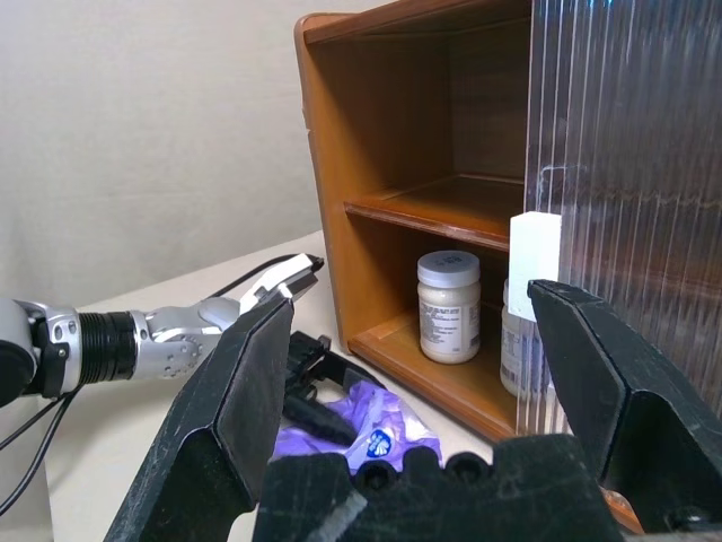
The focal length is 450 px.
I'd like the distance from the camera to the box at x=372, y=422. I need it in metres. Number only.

0.300

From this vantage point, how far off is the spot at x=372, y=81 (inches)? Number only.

15.3

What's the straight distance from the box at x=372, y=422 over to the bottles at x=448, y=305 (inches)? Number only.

4.7

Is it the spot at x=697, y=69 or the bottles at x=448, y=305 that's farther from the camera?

bottles at x=448, y=305

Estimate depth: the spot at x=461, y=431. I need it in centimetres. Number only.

34.4

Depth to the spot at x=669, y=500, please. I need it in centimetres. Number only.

6.4

